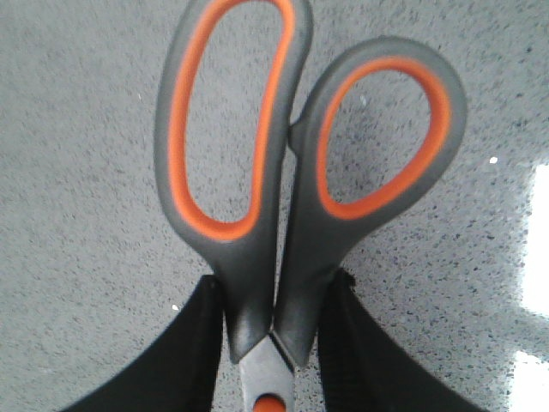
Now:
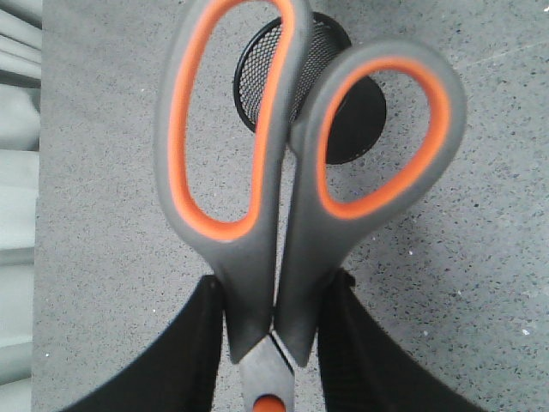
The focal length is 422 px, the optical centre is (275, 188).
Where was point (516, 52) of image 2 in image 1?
out of view
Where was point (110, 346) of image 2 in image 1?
[81, 128]
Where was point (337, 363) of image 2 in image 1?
on the gripper
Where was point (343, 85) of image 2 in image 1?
moved
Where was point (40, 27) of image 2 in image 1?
out of view
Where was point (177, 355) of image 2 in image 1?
on the gripper
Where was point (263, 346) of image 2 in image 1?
moved
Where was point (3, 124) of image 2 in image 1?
out of view
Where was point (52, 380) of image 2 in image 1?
[4, 156]
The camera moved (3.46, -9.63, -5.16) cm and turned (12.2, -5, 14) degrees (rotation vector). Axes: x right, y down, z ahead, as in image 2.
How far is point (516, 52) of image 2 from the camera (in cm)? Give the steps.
Same point in image 1: out of view, so can't triangulate
Depth by eye ≈ 30.7 cm
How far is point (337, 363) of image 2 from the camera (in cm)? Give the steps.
Same point in image 1: it moves with the camera, so can't triangulate
Depth by eye ≈ 9.0 cm
